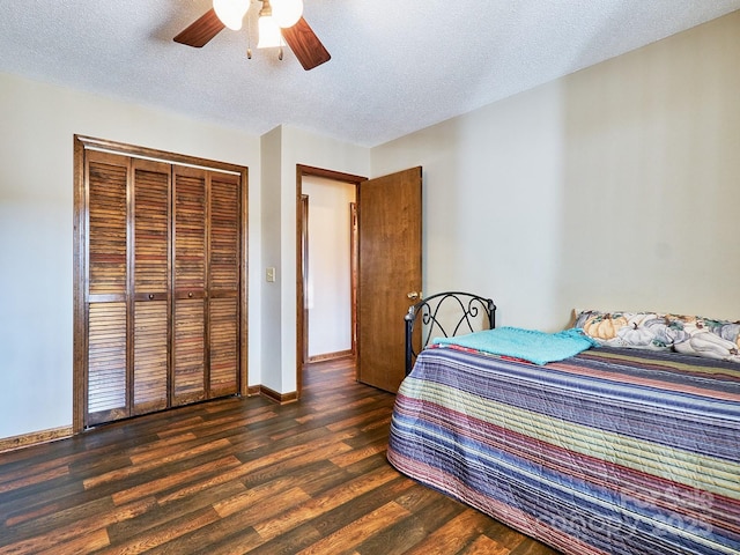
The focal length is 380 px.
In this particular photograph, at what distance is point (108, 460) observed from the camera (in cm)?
235

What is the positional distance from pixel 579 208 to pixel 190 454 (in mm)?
2953

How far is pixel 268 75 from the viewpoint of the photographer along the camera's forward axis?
2.53m

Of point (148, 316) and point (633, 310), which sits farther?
point (148, 316)

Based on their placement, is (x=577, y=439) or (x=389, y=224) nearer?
(x=577, y=439)

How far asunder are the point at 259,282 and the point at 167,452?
165 cm

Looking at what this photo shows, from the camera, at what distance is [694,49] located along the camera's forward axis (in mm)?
2053

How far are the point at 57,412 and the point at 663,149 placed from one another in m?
4.21

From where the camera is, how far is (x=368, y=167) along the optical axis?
405 centimetres

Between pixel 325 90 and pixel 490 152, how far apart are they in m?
1.33

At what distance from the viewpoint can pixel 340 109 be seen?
307cm

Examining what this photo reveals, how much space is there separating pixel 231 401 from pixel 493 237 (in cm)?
266

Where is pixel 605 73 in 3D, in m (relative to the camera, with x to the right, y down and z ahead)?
(1.46, -1.26, 2.36)

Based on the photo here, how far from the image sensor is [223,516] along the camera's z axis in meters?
1.80

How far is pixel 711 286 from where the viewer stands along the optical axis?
198 centimetres

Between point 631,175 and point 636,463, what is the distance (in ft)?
5.43

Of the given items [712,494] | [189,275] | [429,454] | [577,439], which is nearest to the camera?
[712,494]

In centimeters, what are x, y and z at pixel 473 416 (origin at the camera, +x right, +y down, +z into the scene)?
(51, 69, 189)

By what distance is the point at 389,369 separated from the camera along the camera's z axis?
365cm

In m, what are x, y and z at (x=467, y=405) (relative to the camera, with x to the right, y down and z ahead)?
(0.49, 0.64, 1.92)

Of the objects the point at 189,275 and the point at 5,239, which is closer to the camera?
the point at 5,239

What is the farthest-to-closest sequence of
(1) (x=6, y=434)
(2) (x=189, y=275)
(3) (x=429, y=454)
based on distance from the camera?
(2) (x=189, y=275) → (1) (x=6, y=434) → (3) (x=429, y=454)

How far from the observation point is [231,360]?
139 inches
